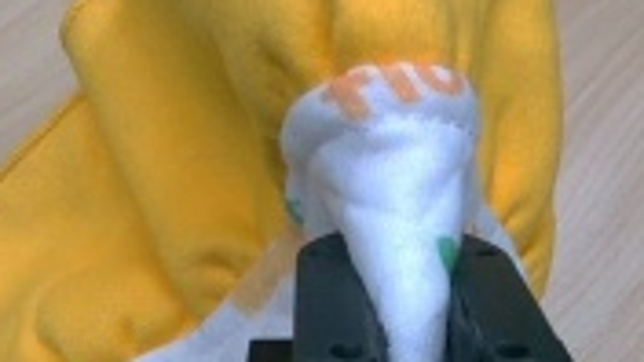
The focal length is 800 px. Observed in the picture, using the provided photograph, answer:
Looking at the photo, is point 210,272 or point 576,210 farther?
point 576,210

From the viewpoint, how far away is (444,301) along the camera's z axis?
3.53 inches

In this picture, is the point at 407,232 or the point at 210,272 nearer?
the point at 407,232

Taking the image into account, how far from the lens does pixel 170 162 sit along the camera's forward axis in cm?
15.2

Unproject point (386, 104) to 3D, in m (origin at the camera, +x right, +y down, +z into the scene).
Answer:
(0.007, -0.009, 0.092)

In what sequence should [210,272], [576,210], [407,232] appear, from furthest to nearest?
[576,210]
[210,272]
[407,232]

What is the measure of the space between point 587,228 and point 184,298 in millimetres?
220

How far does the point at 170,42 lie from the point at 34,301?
0.066 metres

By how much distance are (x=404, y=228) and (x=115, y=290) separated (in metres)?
0.091

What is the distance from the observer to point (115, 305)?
0.529 feet

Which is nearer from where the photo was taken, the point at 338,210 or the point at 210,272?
the point at 338,210

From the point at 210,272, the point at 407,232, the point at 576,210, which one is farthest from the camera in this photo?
the point at 576,210

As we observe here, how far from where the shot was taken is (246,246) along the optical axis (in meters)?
0.139

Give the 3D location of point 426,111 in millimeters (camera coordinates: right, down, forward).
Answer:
(12, -8, 92)

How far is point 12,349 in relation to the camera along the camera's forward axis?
0.165 meters

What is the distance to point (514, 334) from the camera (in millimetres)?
79

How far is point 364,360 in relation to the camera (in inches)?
3.01

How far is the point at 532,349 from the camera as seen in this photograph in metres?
0.077

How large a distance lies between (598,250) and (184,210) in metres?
0.221

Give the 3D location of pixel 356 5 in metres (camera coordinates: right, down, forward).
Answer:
(0.004, -0.020, 0.096)

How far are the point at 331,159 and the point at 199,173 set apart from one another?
0.058m

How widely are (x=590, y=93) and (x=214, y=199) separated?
0.262 m

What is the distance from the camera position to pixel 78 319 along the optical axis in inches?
6.36
